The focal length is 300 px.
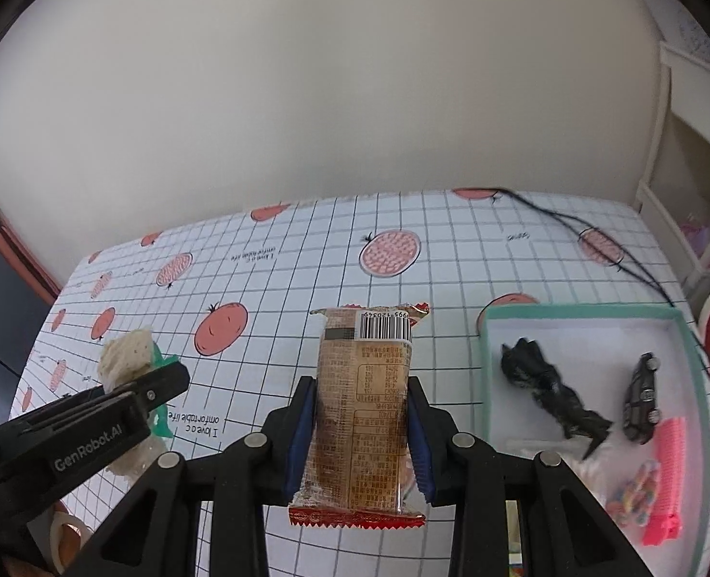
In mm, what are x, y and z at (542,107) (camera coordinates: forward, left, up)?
(297, -260, 258)

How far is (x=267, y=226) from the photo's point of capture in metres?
0.383

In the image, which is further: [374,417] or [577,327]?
[577,327]

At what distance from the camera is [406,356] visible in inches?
4.26

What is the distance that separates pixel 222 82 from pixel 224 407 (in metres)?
0.437

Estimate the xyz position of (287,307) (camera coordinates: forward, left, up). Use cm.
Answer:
(28.4, 6.5, -1.8)

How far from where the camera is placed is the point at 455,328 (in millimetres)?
234

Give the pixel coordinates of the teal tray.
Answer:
(688, 352)

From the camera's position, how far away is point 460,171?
40.8 centimetres

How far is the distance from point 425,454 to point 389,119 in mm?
412

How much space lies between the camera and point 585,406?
0.528 ft

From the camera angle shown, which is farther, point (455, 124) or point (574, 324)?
point (455, 124)

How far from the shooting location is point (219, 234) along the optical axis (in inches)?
15.74

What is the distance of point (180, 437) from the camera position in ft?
0.694

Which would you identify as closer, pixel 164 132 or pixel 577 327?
pixel 577 327

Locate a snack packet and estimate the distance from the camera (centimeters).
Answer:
(361, 400), 9.8 centimeters

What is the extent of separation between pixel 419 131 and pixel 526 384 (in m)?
0.355

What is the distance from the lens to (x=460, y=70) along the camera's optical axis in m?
0.293

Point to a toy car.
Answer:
(642, 395)

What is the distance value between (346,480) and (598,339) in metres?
0.240
